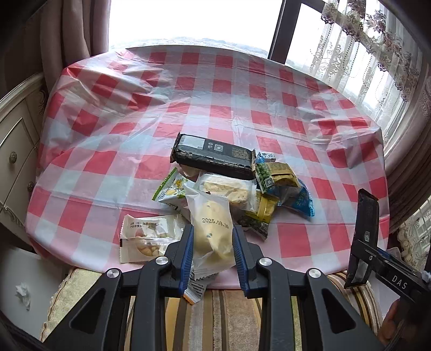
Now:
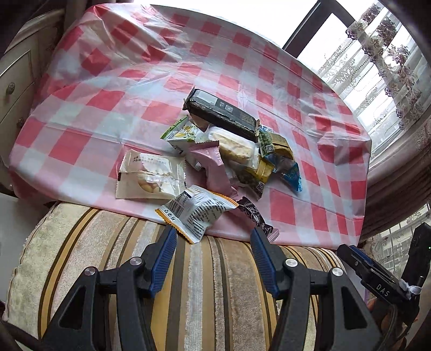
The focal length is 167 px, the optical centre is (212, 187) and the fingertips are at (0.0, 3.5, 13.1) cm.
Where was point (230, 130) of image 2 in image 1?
[222, 173]
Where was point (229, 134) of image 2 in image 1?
[221, 178]
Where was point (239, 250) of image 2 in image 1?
[243, 303]
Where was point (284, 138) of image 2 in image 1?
[284, 164]
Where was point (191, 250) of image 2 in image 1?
[192, 311]
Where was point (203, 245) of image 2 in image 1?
[205, 303]
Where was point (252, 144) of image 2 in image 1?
[248, 184]
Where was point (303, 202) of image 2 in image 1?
[319, 226]
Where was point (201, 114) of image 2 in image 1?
[190, 163]
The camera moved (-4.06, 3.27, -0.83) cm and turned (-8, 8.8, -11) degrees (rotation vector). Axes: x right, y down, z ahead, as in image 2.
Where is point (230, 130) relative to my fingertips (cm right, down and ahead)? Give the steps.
In image 1: (222, 173)
Lens distortion: small
With the camera's turn undone = (222, 173) rotated by (8, -8.8, 11) degrees = (201, 149)
Disparity in x = 201 − 230 = -29 px
Pixels from centre = 201 − 212 = -11 px
Depth = (focal length × move right − pixels from centre × move ahead) / disparity = (167 × (-4.06) − (-11) × (-0.83)) / (-29) = (-678.02 − 9.13) / (-29) = -687.15 / (-29) = 23.7 cm
Right of the camera ≈ 2.6 cm
Down from the camera ≈ -8.4 cm
From the fingertips = (right, down, depth) − fingertips = (2.6, -8.4, 23.7) − (0.0, 3.5, 13.1) = (2.6, -11.9, 10.6) cm
Is that point where the fingertips would close? no
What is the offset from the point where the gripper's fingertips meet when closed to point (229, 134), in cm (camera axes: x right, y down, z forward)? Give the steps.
In image 1: (221, 178)
Lens distortion: small
With the camera's turn undone = (221, 178) rotated by (8, -8.8, 11) degrees = (199, 154)
Disparity in x = 199 − 229 = -30 px
Pixels from centre = 199 − 212 = -13 px
Depth = (focal length × move right − pixels from centre × move ahead) / disparity = (167 × (-4.06) − (-13) × (-0.83)) / (-30) = (-678.02 − 10.79) / (-30) = -688.81 / (-30) = 23.0 cm
Right of the camera ≈ 2.3 cm
Down from the camera ≈ -7.6 cm
From the fingertips = (right, down, depth) − fingertips = (2.3, -7.6, 23.0) − (0.0, 3.5, 13.1) = (2.3, -11.1, 9.9) cm
Is that point where the fingertips would close? no
